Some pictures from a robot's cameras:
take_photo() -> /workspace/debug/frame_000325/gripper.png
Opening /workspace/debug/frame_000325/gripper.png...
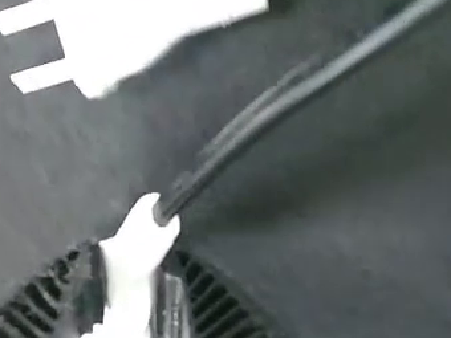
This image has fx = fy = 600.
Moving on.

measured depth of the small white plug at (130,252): 4.9 inches
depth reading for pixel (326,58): 4.7 inches
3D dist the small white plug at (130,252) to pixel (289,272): 1.4 inches
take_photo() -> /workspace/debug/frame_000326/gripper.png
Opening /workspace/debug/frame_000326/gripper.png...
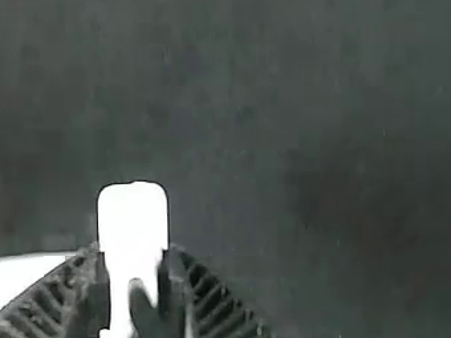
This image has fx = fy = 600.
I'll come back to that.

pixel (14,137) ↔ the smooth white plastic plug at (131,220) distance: 3.9 inches
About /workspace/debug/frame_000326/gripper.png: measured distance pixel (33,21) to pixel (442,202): 5.9 inches
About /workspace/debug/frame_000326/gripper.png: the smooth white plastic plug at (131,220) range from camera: 5.0 inches
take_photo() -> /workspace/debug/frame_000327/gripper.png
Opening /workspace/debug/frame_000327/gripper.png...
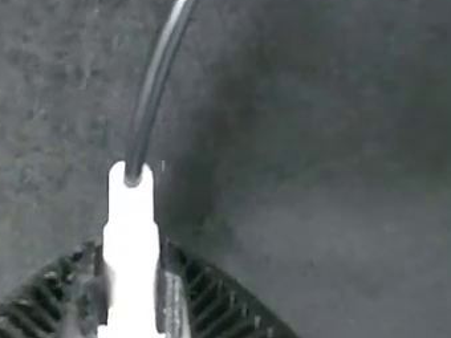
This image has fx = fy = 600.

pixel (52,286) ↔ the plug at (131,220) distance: 0.8 inches
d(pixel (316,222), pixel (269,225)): 0.4 inches
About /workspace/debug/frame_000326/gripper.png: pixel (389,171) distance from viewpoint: 8.1 inches
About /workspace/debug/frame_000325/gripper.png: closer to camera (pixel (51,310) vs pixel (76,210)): Pixel (51,310)
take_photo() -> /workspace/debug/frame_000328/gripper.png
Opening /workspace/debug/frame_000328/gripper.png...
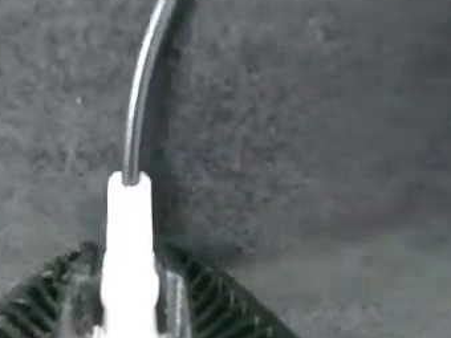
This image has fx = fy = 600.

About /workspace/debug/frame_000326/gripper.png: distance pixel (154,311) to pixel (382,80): 4.9 inches
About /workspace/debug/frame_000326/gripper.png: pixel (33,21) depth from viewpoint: 8.1 inches
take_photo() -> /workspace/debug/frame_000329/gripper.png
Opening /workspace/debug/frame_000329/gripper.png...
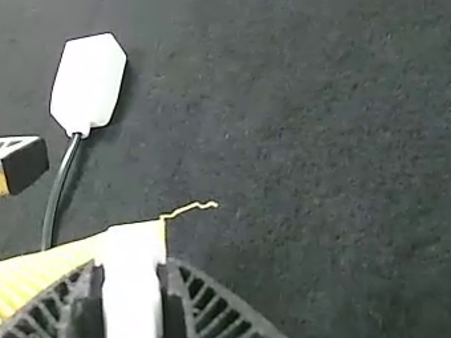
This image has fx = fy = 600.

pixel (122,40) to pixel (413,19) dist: 5.6 inches
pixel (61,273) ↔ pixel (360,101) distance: 6.3 inches
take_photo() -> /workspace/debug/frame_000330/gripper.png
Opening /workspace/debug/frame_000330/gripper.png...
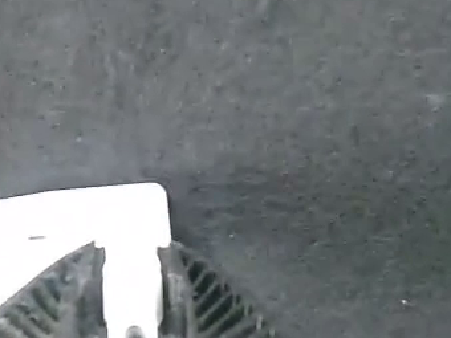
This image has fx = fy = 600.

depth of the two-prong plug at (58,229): 5.6 inches
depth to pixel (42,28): 6.2 inches
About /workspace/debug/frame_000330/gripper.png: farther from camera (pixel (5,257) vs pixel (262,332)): Pixel (5,257)
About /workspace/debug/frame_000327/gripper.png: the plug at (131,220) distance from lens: 4.6 inches
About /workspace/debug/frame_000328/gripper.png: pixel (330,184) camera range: 4.6 inches
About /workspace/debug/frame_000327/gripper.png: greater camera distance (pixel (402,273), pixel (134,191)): Pixel (402,273)
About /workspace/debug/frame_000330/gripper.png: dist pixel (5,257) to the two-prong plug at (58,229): 0.6 inches
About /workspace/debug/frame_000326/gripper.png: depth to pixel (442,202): 8.1 inches
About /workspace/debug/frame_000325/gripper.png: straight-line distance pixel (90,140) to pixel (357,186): 2.3 inches
